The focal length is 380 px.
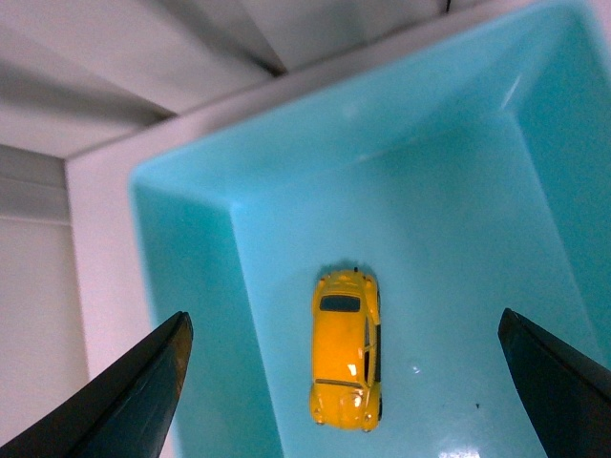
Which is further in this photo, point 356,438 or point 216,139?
point 356,438

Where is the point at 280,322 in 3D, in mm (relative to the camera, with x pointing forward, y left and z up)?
(294, 19, -68)

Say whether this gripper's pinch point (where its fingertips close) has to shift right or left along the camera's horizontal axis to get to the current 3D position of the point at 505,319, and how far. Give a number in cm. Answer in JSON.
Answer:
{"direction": "right", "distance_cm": 4.3}

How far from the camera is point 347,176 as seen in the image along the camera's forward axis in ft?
0.94

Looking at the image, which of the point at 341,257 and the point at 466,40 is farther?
the point at 341,257

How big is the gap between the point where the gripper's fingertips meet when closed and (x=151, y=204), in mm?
162

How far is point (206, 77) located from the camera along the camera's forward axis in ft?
0.88

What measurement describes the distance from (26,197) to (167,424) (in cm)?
31.8

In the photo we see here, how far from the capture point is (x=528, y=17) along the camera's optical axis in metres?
0.17

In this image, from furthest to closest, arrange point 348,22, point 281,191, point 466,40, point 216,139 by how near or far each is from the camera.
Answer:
point 281,191 > point 348,22 > point 216,139 > point 466,40

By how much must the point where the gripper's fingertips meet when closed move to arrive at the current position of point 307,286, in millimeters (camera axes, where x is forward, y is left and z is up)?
(188, 7, -18)

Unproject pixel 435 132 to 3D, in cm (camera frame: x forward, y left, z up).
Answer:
(26.5, -9.1, 7.2)

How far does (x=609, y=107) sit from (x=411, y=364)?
18.5 cm

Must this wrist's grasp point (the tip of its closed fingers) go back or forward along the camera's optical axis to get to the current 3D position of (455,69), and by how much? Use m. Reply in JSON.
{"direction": "forward", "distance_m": 0.088}

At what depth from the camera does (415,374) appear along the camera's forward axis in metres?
0.26

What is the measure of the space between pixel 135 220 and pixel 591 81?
0.24 metres

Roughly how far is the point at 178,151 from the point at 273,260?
119mm

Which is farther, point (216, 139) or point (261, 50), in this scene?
point (261, 50)

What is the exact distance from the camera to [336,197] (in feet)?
0.94

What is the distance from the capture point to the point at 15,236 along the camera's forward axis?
12.24 inches

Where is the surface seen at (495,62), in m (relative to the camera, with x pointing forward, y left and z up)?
(0.192, -0.096, 0.087)

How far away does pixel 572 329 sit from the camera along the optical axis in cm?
23.8

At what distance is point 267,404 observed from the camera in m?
0.28

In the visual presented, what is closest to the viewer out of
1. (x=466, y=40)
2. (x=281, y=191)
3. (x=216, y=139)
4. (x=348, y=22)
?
(x=466, y=40)

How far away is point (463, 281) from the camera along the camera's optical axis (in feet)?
0.84
